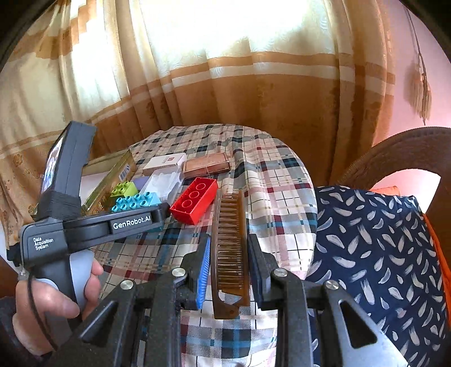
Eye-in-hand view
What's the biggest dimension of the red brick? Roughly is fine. 69 millimeters
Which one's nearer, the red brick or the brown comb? the brown comb
